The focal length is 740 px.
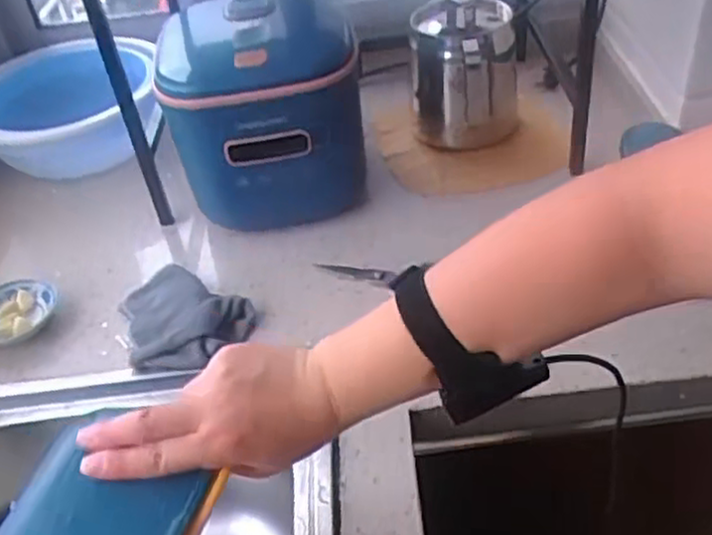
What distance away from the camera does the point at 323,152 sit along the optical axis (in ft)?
2.657

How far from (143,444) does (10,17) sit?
93.8 centimetres

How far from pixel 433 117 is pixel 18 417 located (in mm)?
684

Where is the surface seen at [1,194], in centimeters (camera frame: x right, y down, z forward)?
(-51.6, -10.6, 109.1)

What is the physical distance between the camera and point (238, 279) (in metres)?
0.838

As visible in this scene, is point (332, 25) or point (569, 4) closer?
point (332, 25)

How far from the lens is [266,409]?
41.8 centimetres

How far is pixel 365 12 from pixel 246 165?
17.36 inches

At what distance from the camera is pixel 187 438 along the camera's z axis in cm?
41.1

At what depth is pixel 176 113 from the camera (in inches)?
30.08

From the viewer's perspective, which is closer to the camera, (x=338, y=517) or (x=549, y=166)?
(x=338, y=517)

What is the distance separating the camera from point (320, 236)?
33.87 inches

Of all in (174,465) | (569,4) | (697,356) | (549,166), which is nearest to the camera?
(174,465)

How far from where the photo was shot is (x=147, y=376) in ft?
2.362

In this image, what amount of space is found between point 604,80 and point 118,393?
761 mm

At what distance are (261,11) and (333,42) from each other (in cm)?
17.6

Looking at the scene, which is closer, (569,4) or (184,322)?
(184,322)

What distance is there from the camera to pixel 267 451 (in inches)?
16.42

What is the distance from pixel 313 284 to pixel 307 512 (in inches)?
11.16

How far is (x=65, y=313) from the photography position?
2.703ft

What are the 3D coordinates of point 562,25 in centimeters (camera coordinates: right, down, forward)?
(32.6, -38.1, 115.3)

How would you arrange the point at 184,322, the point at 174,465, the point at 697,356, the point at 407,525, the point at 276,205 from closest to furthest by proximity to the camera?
the point at 174,465 → the point at 407,525 → the point at 697,356 → the point at 184,322 → the point at 276,205

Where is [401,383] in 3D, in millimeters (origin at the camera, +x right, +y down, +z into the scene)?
(26, 65, 414)
